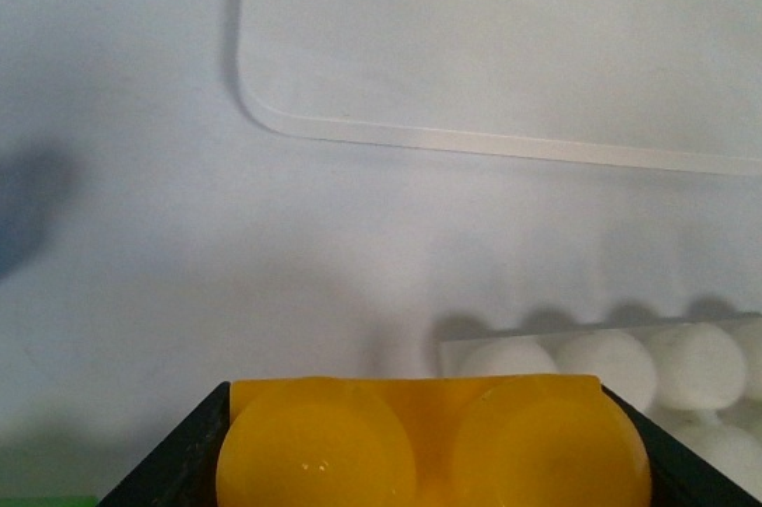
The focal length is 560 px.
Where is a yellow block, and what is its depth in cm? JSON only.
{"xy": [348, 478], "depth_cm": 7.3}
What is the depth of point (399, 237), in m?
0.195
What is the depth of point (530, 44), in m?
0.203
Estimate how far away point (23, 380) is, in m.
0.163
